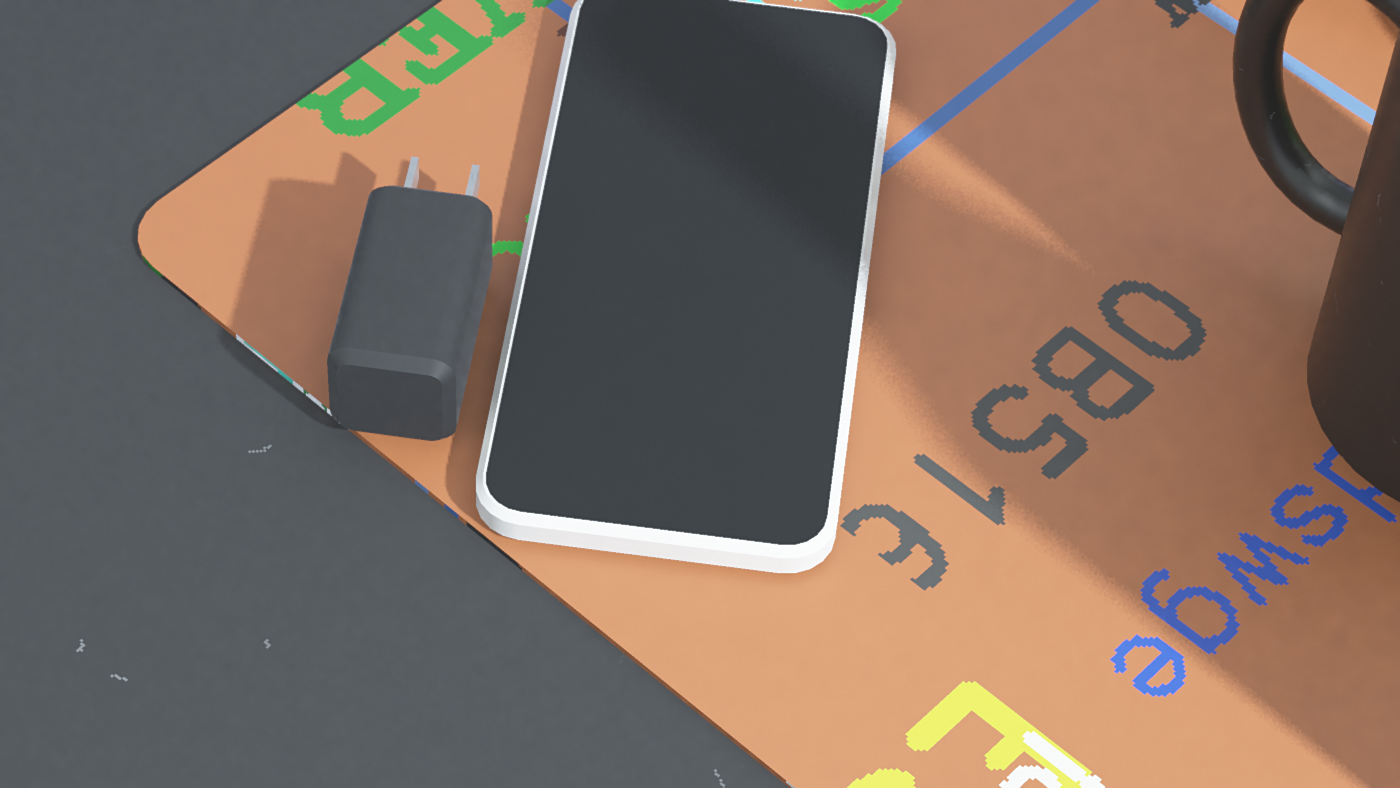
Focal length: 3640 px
<question>What depth would a depth sensor at the camera report for point (529, 232), in m? Round it. Tell me briefly.</question>
<answer>It's 0.75m away.</answer>
<question>I want to know how far the phone at (692, 285) is from the camera. Report lengths in m. Round it. Tell me briefly.</question>
<answer>0.74m, roughly.</answer>
<question>Judging from the image, how far is the phone at (692, 285) from the charger at (411, 310), in m? Round it. Tell me briefly.</question>
<answer>They're about 0.06m apart.</answer>
<question>camera to the charger at (411, 310) distance pls
Report lengths in m. Round it. Tell me briefly.</question>
<answer>I'd say 0.71m.</answer>
<question>What's the camera's distance to point (1087, 447), in m? Round it. Tell me briefly.</question>
<answer>It's 0.73m away.</answer>
